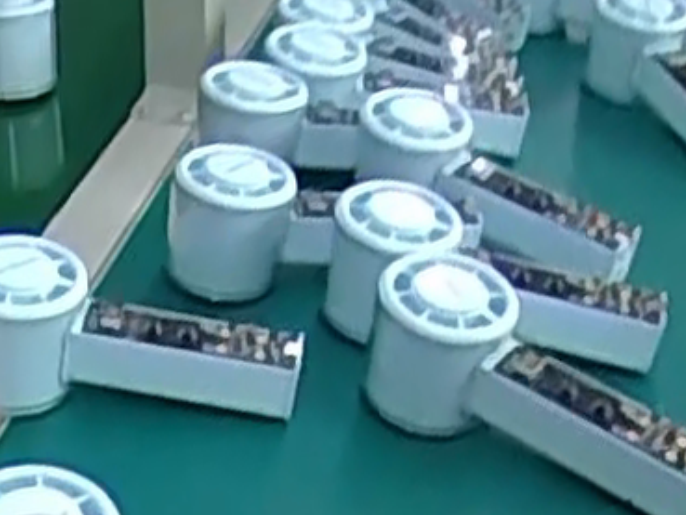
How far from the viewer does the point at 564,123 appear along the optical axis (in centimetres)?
91.6

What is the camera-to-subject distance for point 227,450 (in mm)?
609

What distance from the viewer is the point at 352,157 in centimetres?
78.9

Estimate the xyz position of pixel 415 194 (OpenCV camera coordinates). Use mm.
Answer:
(34, -30, 674)

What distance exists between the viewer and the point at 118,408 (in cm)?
60.5

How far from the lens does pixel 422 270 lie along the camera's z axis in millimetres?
613

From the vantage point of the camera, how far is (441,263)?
623 mm

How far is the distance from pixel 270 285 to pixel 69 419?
0.14m

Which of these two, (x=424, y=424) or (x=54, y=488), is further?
(x=424, y=424)

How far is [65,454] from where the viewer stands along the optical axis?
60.1 centimetres

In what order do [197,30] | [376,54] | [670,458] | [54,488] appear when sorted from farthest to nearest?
[197,30]
[376,54]
[670,458]
[54,488]

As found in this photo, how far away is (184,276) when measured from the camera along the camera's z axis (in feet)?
2.27

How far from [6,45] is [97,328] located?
35.0cm

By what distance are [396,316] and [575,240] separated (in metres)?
0.14

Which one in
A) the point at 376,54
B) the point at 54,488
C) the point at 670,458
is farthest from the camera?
the point at 376,54

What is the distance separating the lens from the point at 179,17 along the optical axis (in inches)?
39.45

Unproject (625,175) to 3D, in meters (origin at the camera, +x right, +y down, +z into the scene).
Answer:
(0.169, -0.050, 0.860)

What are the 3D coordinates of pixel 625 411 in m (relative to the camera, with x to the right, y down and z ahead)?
(0.113, 0.062, 0.578)

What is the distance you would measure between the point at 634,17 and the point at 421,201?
29.5cm

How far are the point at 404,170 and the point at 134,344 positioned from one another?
0.19m

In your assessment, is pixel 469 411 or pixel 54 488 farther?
pixel 469 411

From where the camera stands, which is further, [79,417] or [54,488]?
[79,417]
